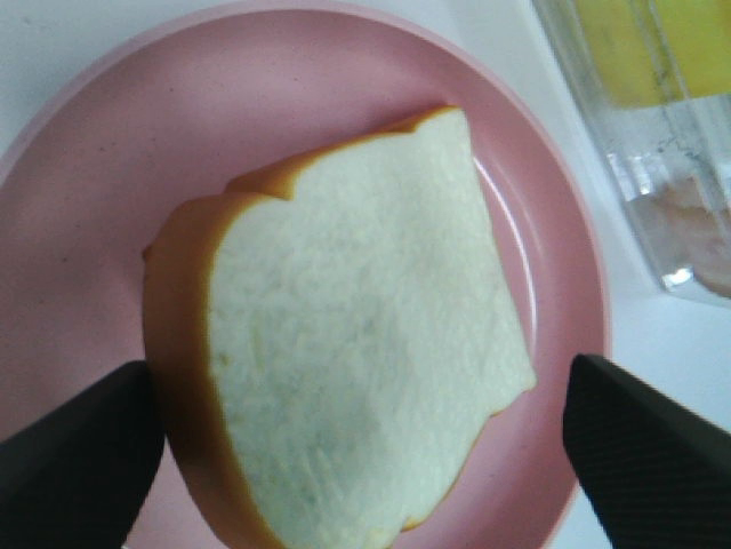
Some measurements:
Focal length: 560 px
### What distance along the pointing axis separates the jaws from the plate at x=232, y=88? Round it. Use a full sentence.
Looking down the gripper's axis, the fingertips are behind the plate by 0.08 m.

### The plate: left or right of the hand? Use a full sentence.
The lateral correction needed for the plate is to the left.

### Up or down relative to the camera picture to get the arm pointing at the plate? Use a full sentence.
Judging by the wrist camera, the tool tip reaches alignment with the plate by moving up.

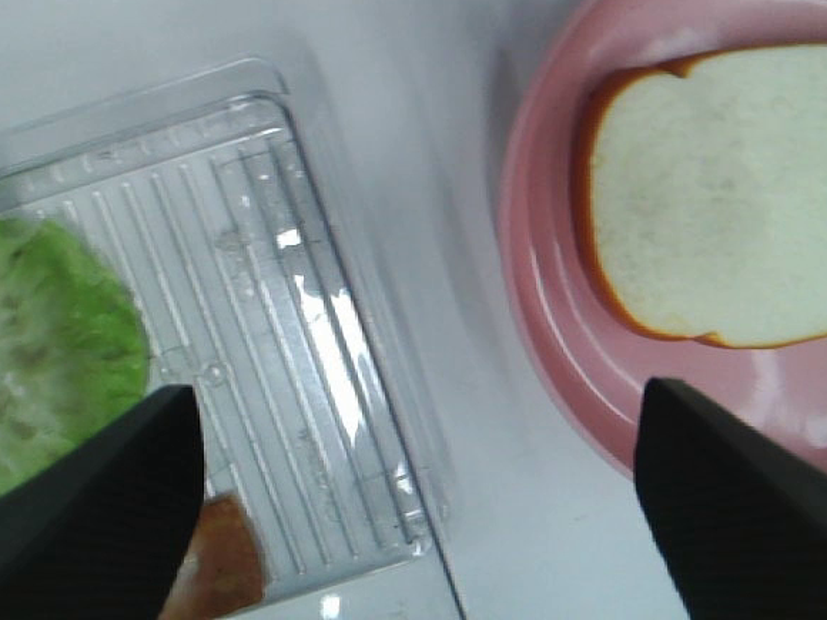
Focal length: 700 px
### What distance along the pointing axis separates the jaws from the bread slice at x=726, y=164? Round it. Use a full sentence.
Looking down the gripper's axis, the fingertips are behind the bread slice at x=726, y=164 by 0.13 m.

### The bread slice at x=726, y=164: left or right of the hand? Use a full sentence.
The lateral correction needed for the bread slice at x=726, y=164 is to the right.

### Up or down relative to the camera picture to get the arm pointing at the orange crust at x=679, y=67? Use a full sentence.
Judging by the wrist camera, the tool tip reaches alignment with the orange crust at x=679, y=67 by moving up.

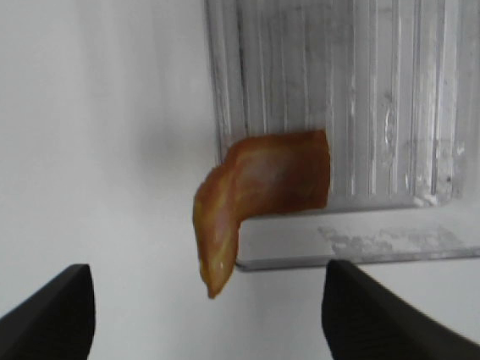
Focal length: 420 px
### What distance along the pointing axis separates the jaws from the orange crust? Round it. Use a full sentence.
Looking down the gripper's axis, the fingertips are behind the orange crust by 0.11 m.

### The orange crust: left or right of the hand? Use a full sentence.
The lateral correction needed for the orange crust is to the right.

